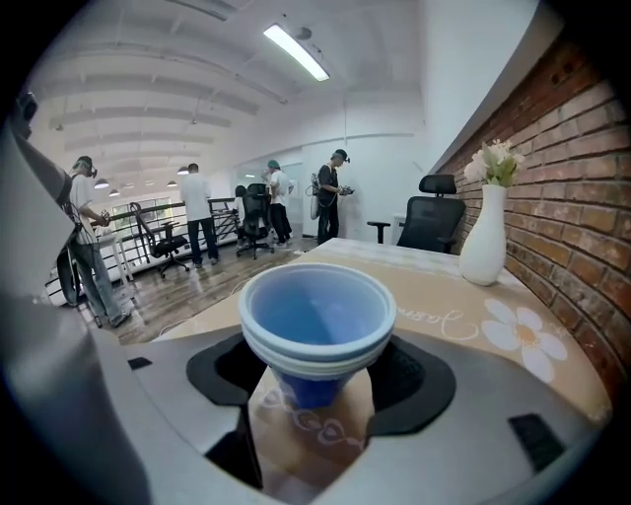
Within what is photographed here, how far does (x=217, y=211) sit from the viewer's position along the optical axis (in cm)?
274.6

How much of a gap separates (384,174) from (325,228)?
1.428 m

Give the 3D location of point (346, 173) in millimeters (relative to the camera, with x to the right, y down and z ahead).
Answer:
(567, -1520, 2673)

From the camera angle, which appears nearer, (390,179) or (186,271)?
(186,271)

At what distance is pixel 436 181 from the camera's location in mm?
1001

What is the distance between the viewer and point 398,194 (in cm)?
229.7

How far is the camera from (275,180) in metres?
2.270

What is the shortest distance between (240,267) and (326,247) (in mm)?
1981

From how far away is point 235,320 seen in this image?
6.68 inches

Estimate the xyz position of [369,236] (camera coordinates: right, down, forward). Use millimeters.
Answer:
(1004, -289, 2783)

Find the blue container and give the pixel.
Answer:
(316,315)

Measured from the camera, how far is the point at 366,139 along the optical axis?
2272 mm

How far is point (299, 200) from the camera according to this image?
12.040 feet

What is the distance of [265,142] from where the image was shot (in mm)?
3343

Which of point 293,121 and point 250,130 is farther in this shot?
point 250,130

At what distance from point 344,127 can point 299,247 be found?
8.303 feet

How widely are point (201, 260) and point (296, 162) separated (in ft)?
9.817

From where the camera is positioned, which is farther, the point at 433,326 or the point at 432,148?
the point at 432,148
